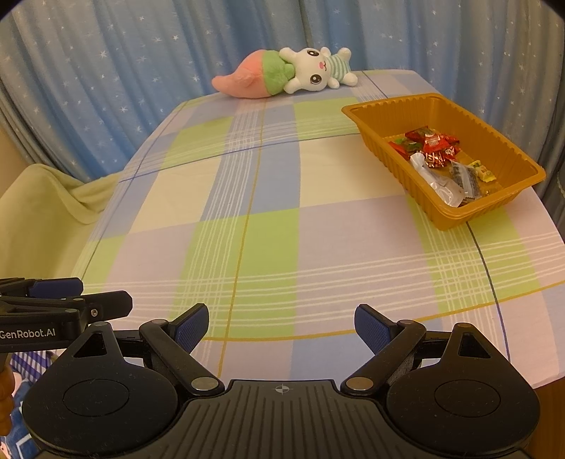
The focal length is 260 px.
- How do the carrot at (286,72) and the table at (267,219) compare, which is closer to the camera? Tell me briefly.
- The table is in front.
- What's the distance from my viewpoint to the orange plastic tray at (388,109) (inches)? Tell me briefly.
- I'd say 15.0 inches.
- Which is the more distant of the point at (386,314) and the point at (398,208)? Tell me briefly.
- The point at (398,208) is further away.
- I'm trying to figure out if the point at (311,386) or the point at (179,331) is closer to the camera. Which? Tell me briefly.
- the point at (311,386)
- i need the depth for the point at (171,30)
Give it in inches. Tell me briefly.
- Its depth is about 23.7 inches.
